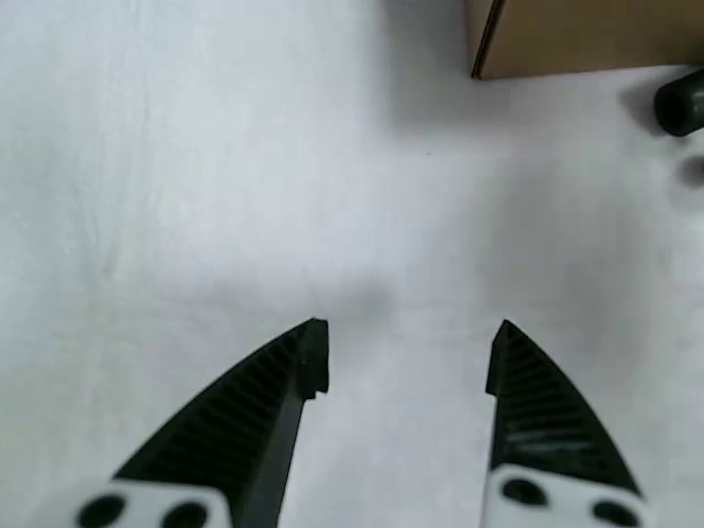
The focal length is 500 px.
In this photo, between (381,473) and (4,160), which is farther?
(4,160)

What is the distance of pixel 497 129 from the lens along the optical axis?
0.180 meters

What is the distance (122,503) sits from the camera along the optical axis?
0.234ft

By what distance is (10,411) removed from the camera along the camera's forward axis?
17.1cm

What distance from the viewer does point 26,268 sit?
0.592 ft

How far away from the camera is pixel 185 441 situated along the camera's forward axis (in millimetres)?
87

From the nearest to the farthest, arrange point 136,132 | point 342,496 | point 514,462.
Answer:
point 514,462, point 342,496, point 136,132

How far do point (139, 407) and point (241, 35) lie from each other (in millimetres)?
143

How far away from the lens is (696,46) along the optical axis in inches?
6.66

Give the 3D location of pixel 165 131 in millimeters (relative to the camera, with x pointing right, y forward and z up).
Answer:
(-70, 188, 50)

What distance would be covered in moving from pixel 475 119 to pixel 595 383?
0.326 ft

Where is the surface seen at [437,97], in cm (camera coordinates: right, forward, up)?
(3.2, 18.4, 6.2)

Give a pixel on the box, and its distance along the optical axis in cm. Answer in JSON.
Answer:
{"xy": [583, 37], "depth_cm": 16.2}

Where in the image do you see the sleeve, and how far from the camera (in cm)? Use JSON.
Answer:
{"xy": [682, 101], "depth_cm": 15.9}

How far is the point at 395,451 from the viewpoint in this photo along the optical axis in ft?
0.527

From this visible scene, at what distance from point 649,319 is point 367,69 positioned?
13.2 centimetres

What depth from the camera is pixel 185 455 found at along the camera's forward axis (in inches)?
3.31

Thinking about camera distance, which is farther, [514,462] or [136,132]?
[136,132]
